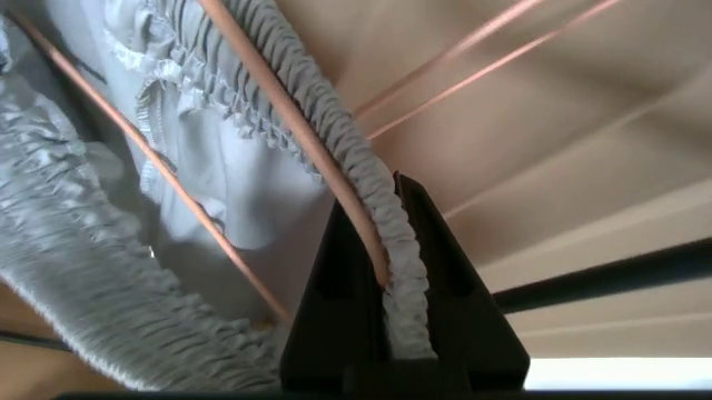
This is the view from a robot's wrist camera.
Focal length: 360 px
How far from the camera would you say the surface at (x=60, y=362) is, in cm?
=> I'd estimate 80.8 cm.
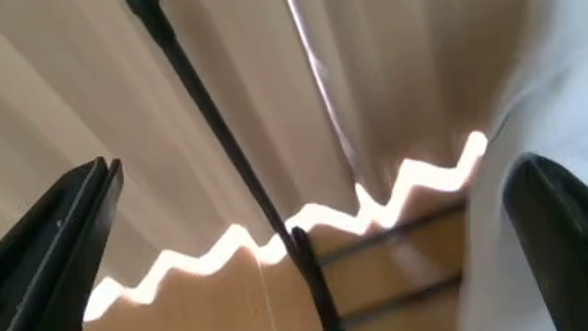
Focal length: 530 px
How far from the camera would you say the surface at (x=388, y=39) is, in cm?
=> I'd estimate 95.7 cm.
